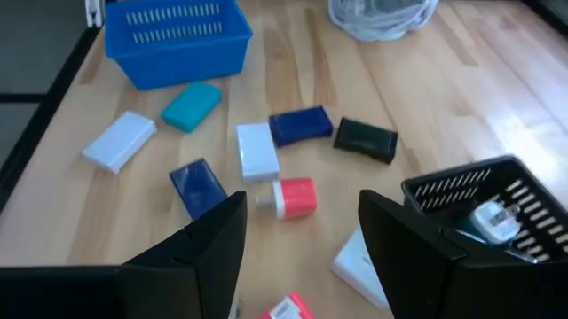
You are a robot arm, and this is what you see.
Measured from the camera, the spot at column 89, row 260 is 0.22 meters away.
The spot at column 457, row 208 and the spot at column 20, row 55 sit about 2.08 meters from each other.
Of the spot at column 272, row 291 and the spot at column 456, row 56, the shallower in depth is the spot at column 272, row 291.
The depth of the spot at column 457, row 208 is 0.27 meters.
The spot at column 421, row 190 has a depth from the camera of 0.23 meters.
